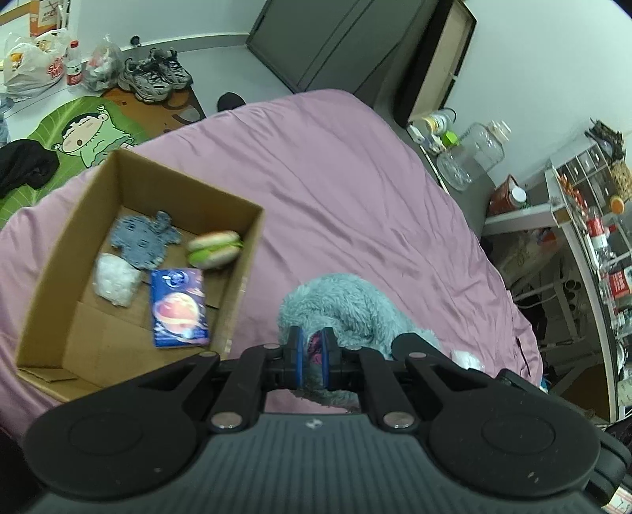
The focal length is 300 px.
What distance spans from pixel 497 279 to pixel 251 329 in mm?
520

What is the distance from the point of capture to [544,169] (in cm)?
69.7

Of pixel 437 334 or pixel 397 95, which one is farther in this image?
pixel 397 95

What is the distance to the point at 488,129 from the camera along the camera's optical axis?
1.873ft

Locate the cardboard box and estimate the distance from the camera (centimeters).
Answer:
(75,221), 17.1 centimeters

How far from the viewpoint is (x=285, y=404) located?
10.81 inches

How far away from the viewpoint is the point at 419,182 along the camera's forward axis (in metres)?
0.526

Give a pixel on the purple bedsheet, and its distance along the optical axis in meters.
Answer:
(356, 189), 0.441 meters

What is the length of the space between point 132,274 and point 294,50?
1.332 metres

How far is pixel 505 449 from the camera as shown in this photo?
4.2cm

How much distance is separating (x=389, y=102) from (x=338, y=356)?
2.411 feet

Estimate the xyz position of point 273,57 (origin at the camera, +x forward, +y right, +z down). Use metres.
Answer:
(1.194, -0.200, -1.024)

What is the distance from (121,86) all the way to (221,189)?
3.317 ft

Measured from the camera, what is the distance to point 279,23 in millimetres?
1062

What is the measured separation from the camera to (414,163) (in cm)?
54.2

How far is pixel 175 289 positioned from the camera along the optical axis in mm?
242

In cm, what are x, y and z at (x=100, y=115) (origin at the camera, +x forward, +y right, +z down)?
(71.0, -72.4, -50.2)

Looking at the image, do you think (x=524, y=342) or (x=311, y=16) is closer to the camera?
(x=524, y=342)
